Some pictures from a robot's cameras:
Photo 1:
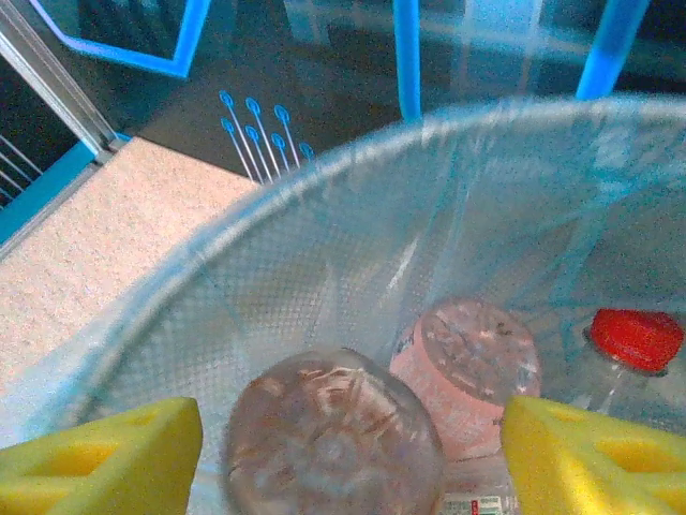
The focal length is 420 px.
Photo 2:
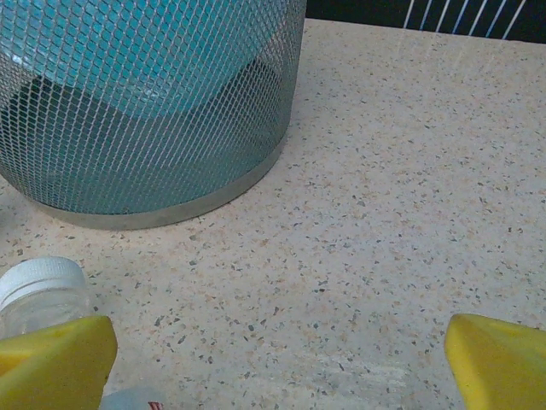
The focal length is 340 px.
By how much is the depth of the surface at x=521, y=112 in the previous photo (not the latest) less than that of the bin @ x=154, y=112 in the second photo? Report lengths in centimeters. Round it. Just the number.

2

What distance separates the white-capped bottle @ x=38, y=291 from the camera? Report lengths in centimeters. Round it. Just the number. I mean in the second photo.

13

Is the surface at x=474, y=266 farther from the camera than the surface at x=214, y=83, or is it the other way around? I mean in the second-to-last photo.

surface at x=214, y=83

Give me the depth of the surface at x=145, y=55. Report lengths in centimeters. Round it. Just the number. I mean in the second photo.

13

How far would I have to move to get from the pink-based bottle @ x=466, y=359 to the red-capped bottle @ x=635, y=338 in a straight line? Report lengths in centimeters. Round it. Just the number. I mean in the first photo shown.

7

